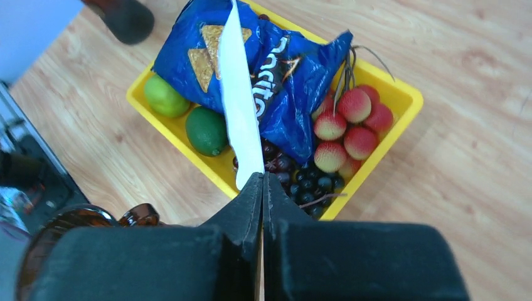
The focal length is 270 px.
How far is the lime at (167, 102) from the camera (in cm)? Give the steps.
Real size ≈ 7.1 cm
Edges: (145, 84), (182, 114)
Size in the image = sqrt((182 - 145)^2 + (114 - 84)^2) = 48 px
Depth = focal length * real size / size in the image = 270 * 7.1 / 48 = 39.9 cm
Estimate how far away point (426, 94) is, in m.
0.374
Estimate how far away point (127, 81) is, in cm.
52.9
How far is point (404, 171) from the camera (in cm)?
35.5
